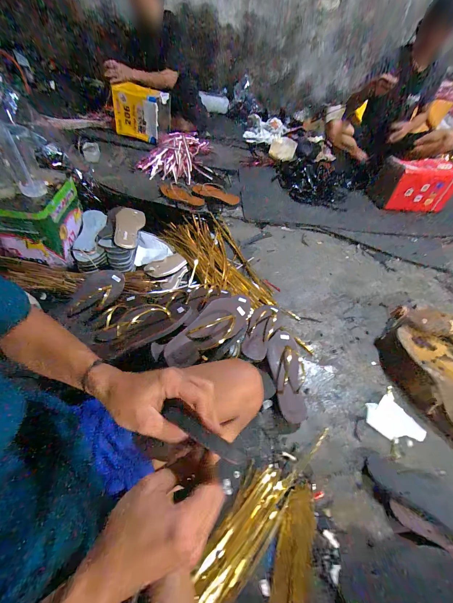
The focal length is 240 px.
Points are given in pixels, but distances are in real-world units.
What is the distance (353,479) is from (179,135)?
153.2 cm

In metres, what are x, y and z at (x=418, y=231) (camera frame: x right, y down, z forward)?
(1.067, -0.389, 1.348)

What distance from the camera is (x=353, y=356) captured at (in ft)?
2.50

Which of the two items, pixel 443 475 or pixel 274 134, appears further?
pixel 274 134

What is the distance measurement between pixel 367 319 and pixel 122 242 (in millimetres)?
875

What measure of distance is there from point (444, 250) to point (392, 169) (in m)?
0.52

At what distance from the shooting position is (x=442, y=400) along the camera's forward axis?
0.63m

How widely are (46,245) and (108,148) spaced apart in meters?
0.91

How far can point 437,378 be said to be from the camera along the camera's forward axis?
0.64 meters

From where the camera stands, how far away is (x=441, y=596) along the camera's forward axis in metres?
0.42

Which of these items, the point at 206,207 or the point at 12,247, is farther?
the point at 206,207

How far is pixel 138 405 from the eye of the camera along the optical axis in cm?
27.0

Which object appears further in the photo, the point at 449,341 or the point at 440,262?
the point at 440,262

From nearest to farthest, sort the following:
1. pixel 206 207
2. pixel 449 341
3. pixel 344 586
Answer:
pixel 344 586 < pixel 449 341 < pixel 206 207

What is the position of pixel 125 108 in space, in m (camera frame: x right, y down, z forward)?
(-0.544, -1.041, 1.305)

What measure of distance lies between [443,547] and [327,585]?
0.24 m

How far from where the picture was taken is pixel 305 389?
67.5 cm

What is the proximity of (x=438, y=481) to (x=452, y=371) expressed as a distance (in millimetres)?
283

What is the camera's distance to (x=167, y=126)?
51.58 inches

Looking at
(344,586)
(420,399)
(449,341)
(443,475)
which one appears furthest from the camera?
(449,341)

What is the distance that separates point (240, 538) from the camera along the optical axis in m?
0.46

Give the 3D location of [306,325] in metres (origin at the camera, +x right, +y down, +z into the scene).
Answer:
(0.272, 0.081, 0.824)

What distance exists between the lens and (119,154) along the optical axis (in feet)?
4.23
